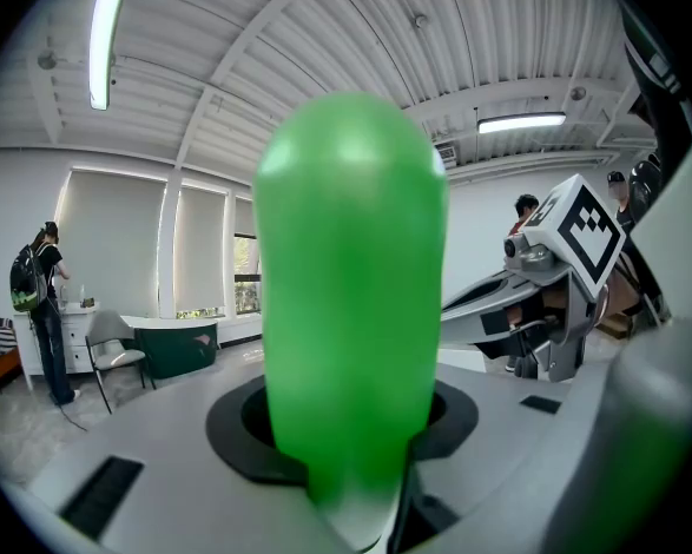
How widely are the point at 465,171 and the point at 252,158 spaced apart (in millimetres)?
3264

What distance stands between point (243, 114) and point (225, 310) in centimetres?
277.1

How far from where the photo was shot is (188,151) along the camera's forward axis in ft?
5.372

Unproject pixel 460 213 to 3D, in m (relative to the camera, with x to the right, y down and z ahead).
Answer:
(1.975, -1.064, 2.671)

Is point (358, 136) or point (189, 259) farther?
point (189, 259)

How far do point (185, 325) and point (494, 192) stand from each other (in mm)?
4772

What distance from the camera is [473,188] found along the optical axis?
2.500 meters

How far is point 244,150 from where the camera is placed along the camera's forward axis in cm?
198.7

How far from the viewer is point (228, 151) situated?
191.8 cm

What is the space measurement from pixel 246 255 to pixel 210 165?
5.441 ft

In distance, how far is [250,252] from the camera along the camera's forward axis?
308.5 cm

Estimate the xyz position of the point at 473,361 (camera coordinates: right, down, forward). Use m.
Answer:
(0.582, 0.389, 0.682)

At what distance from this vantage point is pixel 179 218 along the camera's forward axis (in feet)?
6.333

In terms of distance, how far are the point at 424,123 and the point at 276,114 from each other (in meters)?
1.828

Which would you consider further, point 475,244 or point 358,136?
point 475,244

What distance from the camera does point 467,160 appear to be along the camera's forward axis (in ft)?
8.079

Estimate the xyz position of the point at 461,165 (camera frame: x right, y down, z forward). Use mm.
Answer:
(2150, -2020, 2616)

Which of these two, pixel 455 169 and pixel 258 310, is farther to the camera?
pixel 258 310

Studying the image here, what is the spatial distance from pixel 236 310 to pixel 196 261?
110.1 centimetres

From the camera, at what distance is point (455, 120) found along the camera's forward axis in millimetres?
1616

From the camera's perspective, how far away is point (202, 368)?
63.19 inches

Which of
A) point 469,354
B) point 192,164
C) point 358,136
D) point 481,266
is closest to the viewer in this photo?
point 358,136

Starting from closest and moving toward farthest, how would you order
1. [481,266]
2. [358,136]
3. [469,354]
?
[358,136]
[469,354]
[481,266]
